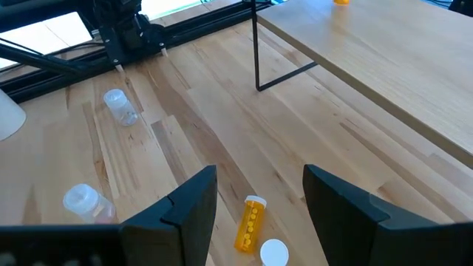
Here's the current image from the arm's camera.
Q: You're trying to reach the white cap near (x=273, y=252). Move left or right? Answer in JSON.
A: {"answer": "right"}
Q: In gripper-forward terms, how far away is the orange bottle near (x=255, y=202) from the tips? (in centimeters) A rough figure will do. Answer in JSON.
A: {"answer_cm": 15}
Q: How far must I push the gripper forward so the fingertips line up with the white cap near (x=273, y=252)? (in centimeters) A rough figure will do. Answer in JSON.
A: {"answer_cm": 7}
